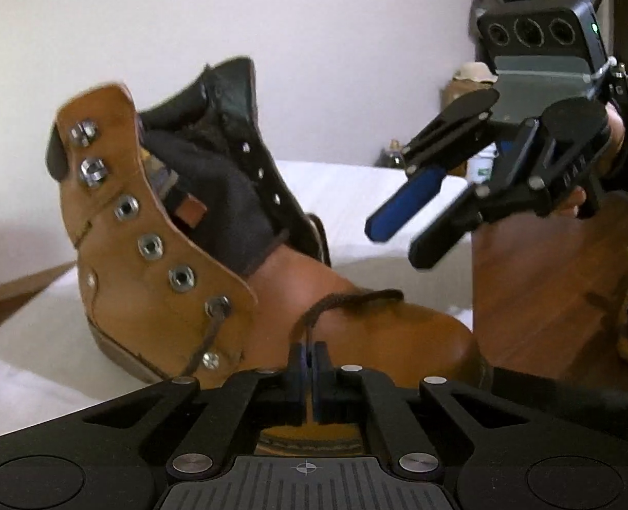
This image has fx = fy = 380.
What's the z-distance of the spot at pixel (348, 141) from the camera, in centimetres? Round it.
about 210 centimetres
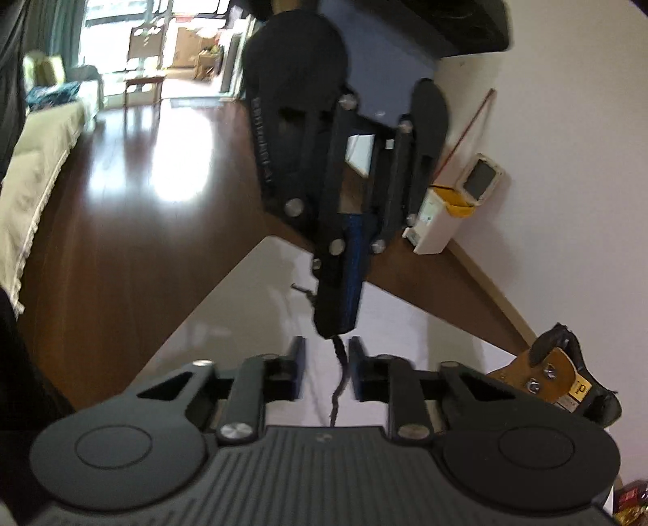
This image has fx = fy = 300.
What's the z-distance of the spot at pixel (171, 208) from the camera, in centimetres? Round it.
about 153 centimetres
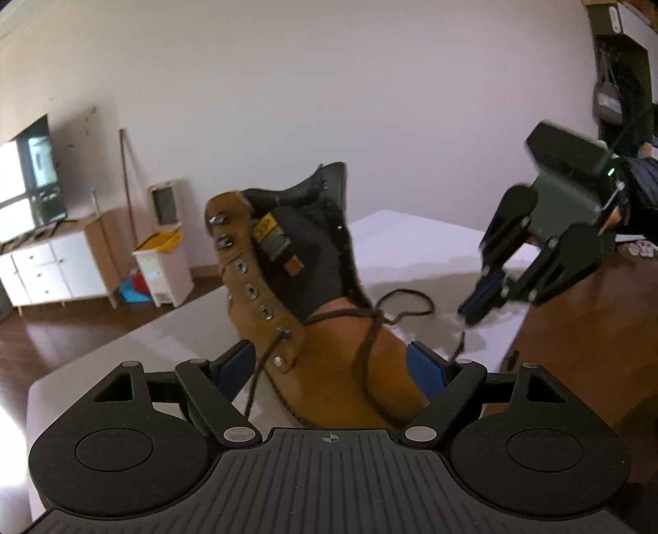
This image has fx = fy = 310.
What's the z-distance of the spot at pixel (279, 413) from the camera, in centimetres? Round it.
about 26 centimetres
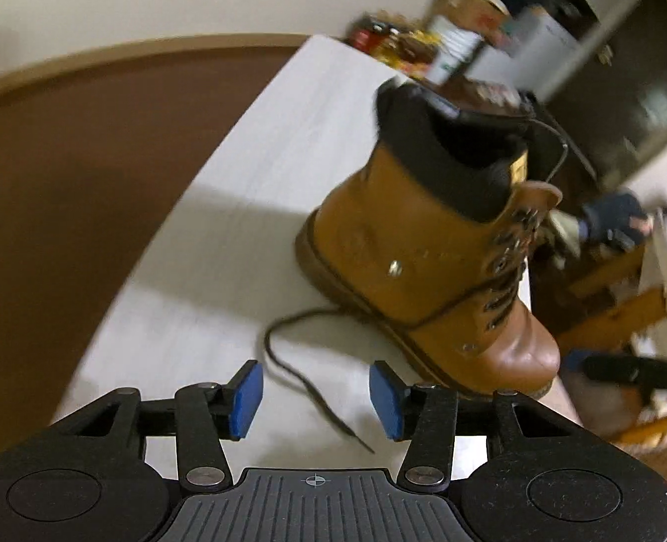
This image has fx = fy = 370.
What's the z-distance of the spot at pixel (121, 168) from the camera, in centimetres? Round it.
about 102 centimetres
